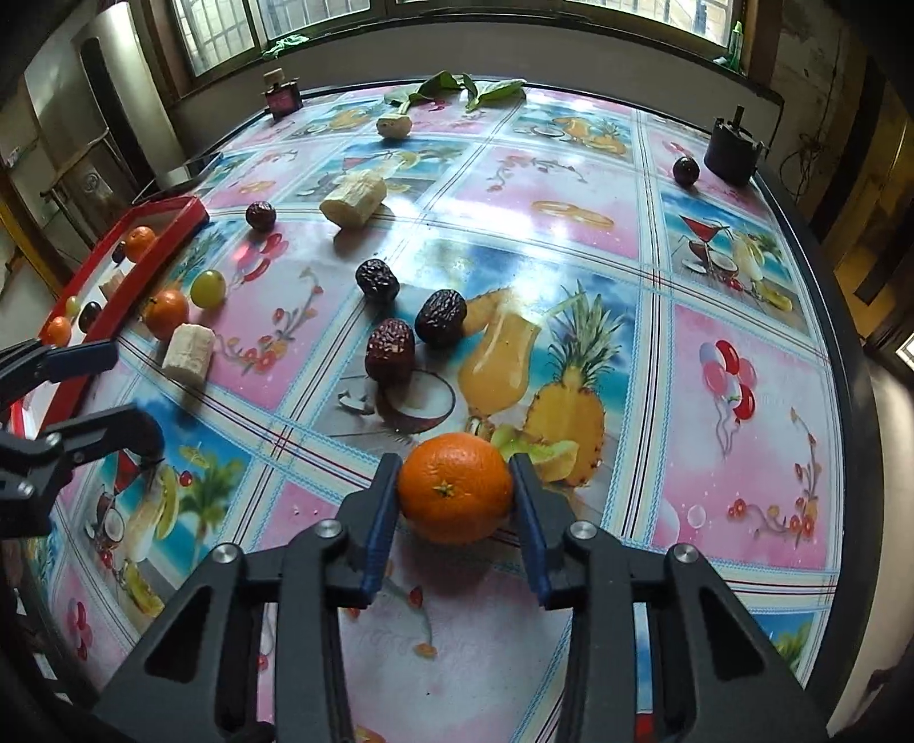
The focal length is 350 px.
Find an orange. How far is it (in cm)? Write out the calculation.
Location: (455, 486)
Edges: (397, 488), (512, 488)
Span in the image = 512 - 397 = 115 px
Physical span ~ 3.4 cm
Distance = focal length * physical span / span in the image = 350 * 3.4 / 115 = 10.3 cm
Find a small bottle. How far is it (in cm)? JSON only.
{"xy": [284, 96], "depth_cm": 38.2}
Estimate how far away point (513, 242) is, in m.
0.187
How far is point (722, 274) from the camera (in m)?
0.169
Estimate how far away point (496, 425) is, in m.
0.136
